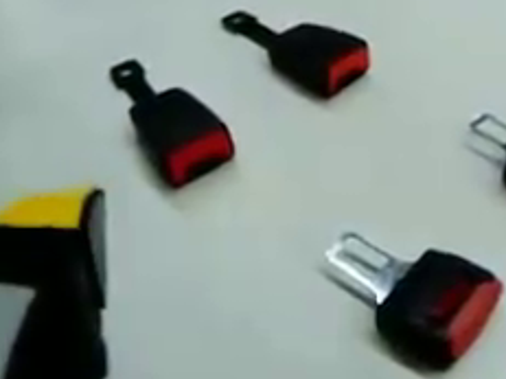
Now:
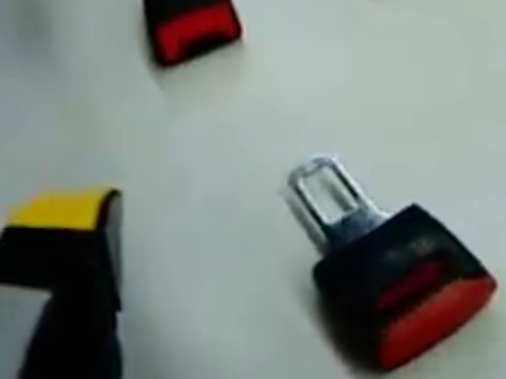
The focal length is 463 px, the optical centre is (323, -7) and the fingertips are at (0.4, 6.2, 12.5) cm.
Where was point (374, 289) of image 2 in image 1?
[426, 306]
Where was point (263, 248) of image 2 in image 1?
[316, 310]
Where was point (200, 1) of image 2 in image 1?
[201, 131]
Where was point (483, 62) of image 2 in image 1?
[431, 145]
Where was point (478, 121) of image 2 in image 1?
[443, 188]
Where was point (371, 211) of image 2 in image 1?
[398, 260]
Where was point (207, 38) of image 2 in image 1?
[208, 160]
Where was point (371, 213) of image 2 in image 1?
[399, 261]
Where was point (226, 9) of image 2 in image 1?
[223, 135]
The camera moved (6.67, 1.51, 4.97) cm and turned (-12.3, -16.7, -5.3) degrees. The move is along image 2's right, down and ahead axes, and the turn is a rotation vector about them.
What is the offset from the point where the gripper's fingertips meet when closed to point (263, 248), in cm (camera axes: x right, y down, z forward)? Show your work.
Same point in image 1: (316, 310)
Lens distortion: large, but it mostly cancels out here
Corrected for the turn = (316, 310) rotated by (12.3, 16.7, 5.3) degrees = (425, 191)
Parallax in x = 425 - 263 = 162 px
Pixels from centre = 425 - 323 = 102 px
Depth = (focal length * move right - pixels from centre * move ahead) / parallax = (463 * 6.67 - 102 * 4.97) / 162 = (3088.21 - 506.94) / 162 = 2581.27 / 162 = 15.9 cm
Right of the camera ≈ -2.3 cm
Down from the camera ≈ 9.9 cm
Offset = (right, down, depth) - fingertips = (-2.3, 9.9, 15.9) - (0.4, 6.2, 12.5) = (-2.7, 3.7, 3.4) cm
Between the fingers? no
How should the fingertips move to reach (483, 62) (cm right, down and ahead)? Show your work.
Same point in image 1: (431, 145)
Lens distortion: large, but it mostly cancels out here
Corrected for the turn = (431, 145) rotated by (12.3, 16.7, 5.3) degrees = (567, 67)
Parallax in x = 567 - 483 = 84 px
Pixels from centre = 567 - 323 = 244 px
Depth = (focal length * move right - pixels from centre * move ahead) / parallax = (463 * 6.67 - 244 * 4.97) / 84 = (3088.21 - 1212.68) / 84 = 1875.53 / 84 = 22.3 cm
Right of the camera ≈ 8.1 cm
Down from the camera ≈ 3.5 cm
Offset = (right, down, depth) - fingertips = (8.1, 3.5, 22.3) - (0.4, 6.2, 12.5) = (7.7, -2.7, 9.8) cm
Between the fingers? no
